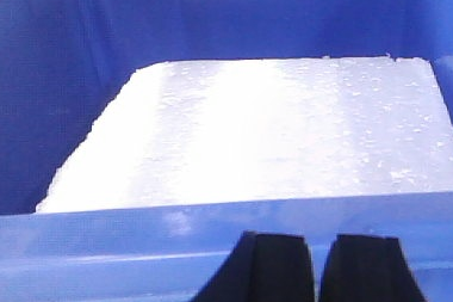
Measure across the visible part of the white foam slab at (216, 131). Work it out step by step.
Actual size ≈ 24.7 cm
Opposite edges: (84, 139), (450, 119)
Size in the image = √((450 − 84)² + (139 − 119)²) = 367 px
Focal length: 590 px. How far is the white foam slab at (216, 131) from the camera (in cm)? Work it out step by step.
Depth = focal length × actual size / size in the image = 590 × 24.7 / 367 = 39.7 cm
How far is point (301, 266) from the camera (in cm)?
10.5
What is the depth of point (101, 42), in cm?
58.3
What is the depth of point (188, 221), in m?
0.163
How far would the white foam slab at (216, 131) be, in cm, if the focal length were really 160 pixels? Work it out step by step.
Depth = focal length × actual size / size in the image = 160 × 24.7 / 367 = 10.8 cm
